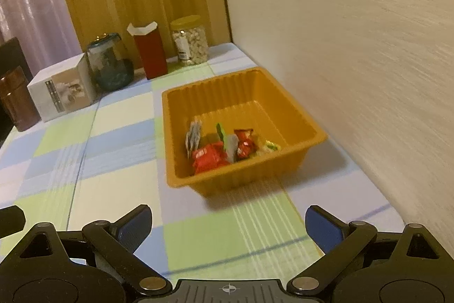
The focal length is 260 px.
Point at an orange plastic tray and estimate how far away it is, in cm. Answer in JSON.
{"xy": [247, 98], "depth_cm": 54.3}
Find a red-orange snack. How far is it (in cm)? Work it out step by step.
Position in the image: (211, 157)
Endpoints: (193, 162), (225, 152)
Span in the image = sqrt((225 - 193)^2 + (162 - 152)^2) = 34 px
Actual span: about 4.5 cm
Depth = focal length * actual span / span in the image = 260 * 4.5 / 34 = 34.4 cm
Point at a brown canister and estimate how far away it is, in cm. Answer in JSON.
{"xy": [12, 87], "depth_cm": 58.7}
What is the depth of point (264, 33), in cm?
58.2
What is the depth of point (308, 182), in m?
0.359
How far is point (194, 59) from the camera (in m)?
0.750
